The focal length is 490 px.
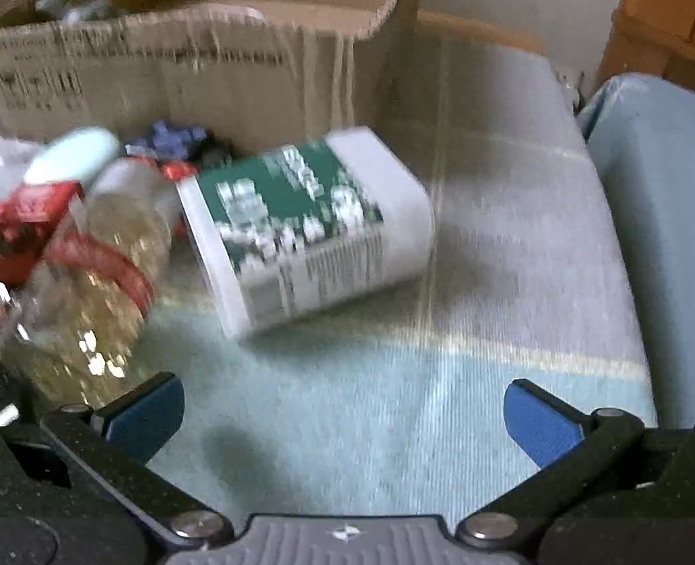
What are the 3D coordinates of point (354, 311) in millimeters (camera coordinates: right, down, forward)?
(3, 11, 196)

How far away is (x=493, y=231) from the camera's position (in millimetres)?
231

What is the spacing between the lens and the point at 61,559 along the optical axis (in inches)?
1.77

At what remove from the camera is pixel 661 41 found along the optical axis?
57.5 cm

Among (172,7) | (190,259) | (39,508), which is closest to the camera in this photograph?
(39,508)

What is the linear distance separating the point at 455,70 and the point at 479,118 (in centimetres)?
6.9

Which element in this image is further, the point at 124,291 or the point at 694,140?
the point at 694,140

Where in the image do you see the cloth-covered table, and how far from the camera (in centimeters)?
(364, 409), 16.8 centimeters

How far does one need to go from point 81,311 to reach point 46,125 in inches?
6.93

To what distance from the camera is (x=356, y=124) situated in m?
0.216

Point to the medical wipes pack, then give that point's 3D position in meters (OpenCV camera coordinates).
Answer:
[306,233], at (-0.014, -0.016, 0.164)

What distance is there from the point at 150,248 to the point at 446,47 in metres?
0.309

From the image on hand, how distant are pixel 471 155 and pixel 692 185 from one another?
36.8 centimetres

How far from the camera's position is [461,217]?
0.236m

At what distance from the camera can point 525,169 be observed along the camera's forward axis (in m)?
0.266

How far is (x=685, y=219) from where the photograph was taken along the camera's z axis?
1.371 ft

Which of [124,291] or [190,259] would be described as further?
[190,259]

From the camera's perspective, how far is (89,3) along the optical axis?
255 millimetres

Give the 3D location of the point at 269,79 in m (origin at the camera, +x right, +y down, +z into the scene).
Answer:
(-0.034, -0.089, 0.205)
